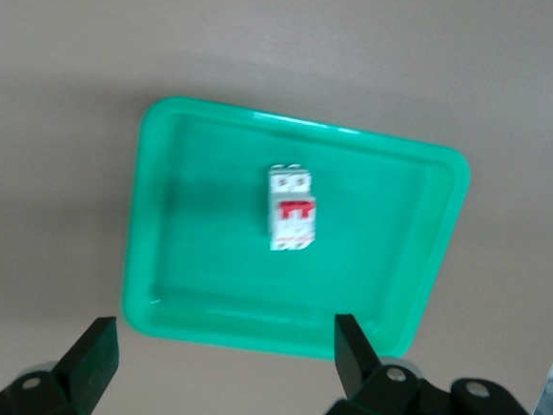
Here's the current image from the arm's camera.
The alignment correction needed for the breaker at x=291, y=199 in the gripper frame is 5 centimeters right and 3 centimeters up.
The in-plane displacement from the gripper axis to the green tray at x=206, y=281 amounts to 4 centimeters left and 8 centimeters down.
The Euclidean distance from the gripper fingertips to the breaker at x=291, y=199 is 18 centimeters.
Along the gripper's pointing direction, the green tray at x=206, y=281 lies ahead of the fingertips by 25 centimeters.
